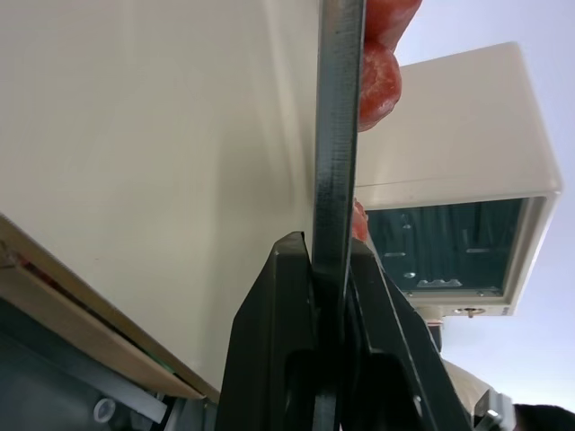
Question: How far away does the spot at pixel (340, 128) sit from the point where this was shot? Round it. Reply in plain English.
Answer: In camera coordinates, the spot at pixel (340, 128) has a depth of 6 centimeters.

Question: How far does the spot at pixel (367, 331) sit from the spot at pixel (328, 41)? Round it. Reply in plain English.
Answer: From the spot at pixel (328, 41) to the spot at pixel (367, 331) it is 5 centimeters.

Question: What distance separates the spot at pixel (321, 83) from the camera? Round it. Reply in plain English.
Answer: The camera sees the spot at pixel (321, 83) at a depth of 6 centimeters.

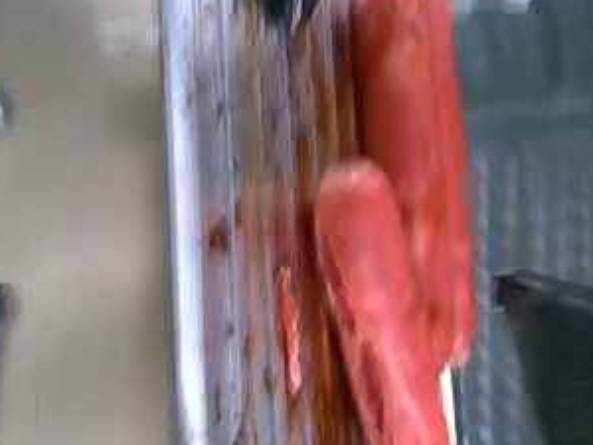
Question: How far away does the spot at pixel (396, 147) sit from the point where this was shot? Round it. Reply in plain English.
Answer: In camera coordinates, the spot at pixel (396, 147) has a depth of 19 centimeters.

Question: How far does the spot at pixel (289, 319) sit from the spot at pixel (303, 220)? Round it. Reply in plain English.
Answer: From the spot at pixel (303, 220) to the spot at pixel (289, 319) it is 2 centimeters.

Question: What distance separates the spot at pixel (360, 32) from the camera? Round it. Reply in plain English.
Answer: The camera sees the spot at pixel (360, 32) at a depth of 20 centimeters.

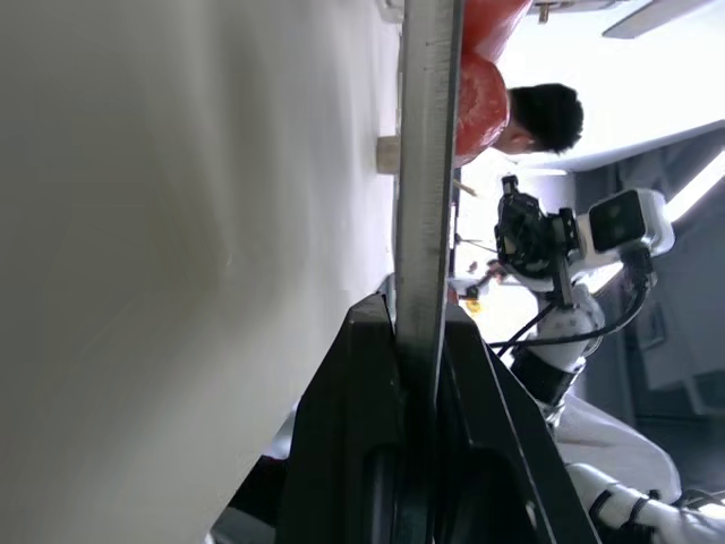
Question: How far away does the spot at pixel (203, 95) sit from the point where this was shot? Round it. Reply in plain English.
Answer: In camera coordinates, the spot at pixel (203, 95) has a depth of 10 centimeters.

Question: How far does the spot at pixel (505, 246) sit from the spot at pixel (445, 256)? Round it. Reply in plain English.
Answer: From the spot at pixel (445, 256) to the spot at pixel (505, 246) it is 33 centimeters.

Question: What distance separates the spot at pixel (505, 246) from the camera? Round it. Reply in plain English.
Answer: The camera sees the spot at pixel (505, 246) at a depth of 37 centimeters.

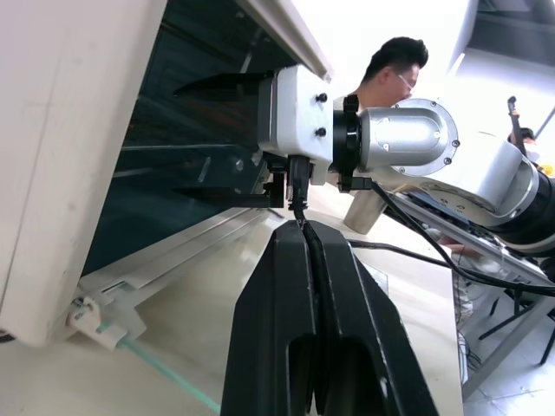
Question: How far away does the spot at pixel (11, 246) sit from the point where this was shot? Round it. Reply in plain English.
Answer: In camera coordinates, the spot at pixel (11, 246) has a depth of 13 centimeters.

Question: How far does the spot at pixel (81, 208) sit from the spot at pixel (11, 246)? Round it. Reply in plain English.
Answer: From the spot at pixel (11, 246) to the spot at pixel (81, 208) it is 4 centimeters.

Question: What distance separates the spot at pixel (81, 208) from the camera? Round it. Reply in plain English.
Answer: The camera sees the spot at pixel (81, 208) at a depth of 12 centimeters.

